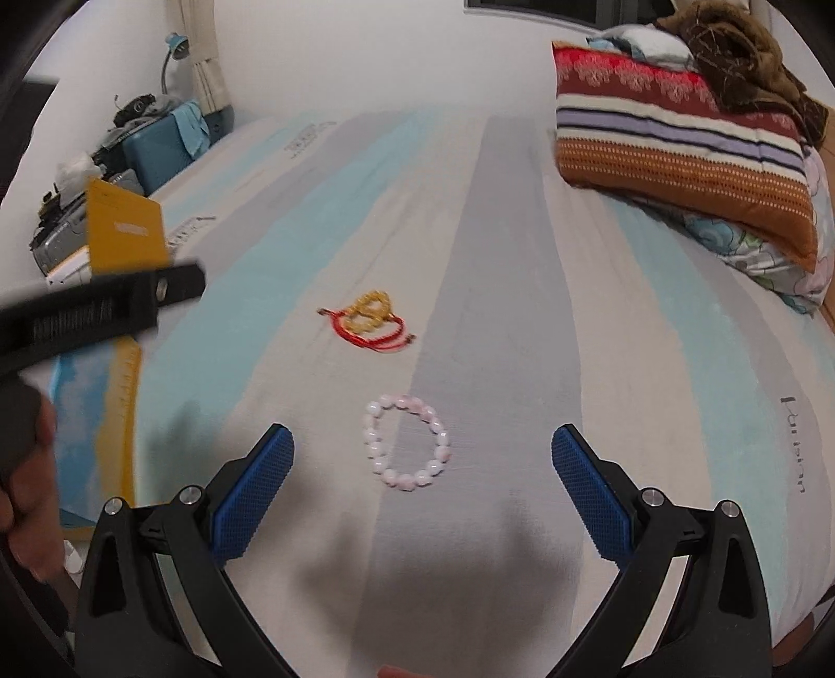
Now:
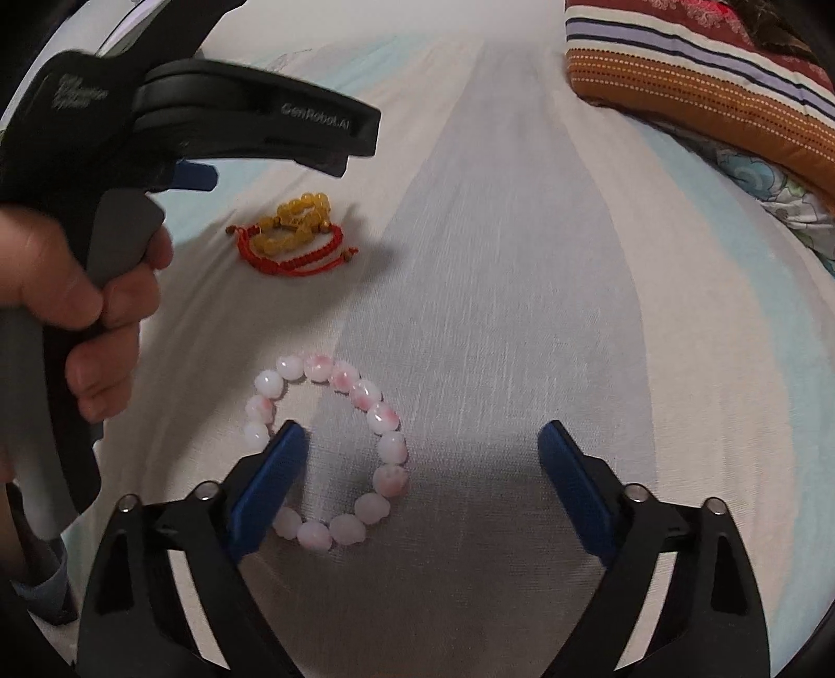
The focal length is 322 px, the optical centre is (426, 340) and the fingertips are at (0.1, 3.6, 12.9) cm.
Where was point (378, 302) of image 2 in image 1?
[431, 366]
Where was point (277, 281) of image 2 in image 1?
[365, 351]
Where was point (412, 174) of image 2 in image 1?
[440, 278]
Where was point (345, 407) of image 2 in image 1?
[415, 421]
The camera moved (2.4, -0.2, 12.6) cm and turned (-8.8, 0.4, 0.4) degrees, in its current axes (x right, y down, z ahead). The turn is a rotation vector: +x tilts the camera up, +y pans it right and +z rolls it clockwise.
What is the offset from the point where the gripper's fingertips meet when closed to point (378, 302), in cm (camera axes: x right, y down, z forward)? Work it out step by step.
Match in image 1: (431, 366)
Lens distortion: small
Without the rotation = (431, 366) rotated by (8.8, -0.4, -0.4) degrees = (429, 316)
Shift in x = 429 - 378 = 51 px
Pixels from centre = 429 - 426 = 3 px
Depth = (focal length · move right - pixels from centre · move ahead) / shift = (322 · 2.4 - 3 · 12.6) / 51 = (772.8 - 37.8) / 51 = 735 / 51 = 14.4 cm
Right of the camera = (x - centre x) · depth / focal length = (378 - 426) · 14.4 / 322 = -2.1 cm
Down from the camera = (y - centre y) · depth / focal length = (302 - 340) · 14.4 / 322 = -1.7 cm
From the fingertips = (right, down, depth) - fingertips = (-2.1, -1.7, 14.4) - (0.1, 3.6, 12.9) = (-2.2, -5.3, 1.5) cm
Between the fingers? no
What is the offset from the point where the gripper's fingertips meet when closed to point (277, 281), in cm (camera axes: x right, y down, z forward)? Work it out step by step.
Match in image 1: (365, 351)
Lens distortion: too large to triangulate
Depth by eye ≈ 15.6 cm
Right of the camera ≈ -7.9 cm
Down from the camera ≈ -3.1 cm
From the fingertips = (right, down, depth) - fingertips = (-7.9, -3.1, 15.6) - (0.1, 3.6, 12.9) = (-8.0, -6.7, 2.7) cm
Between the fingers? no
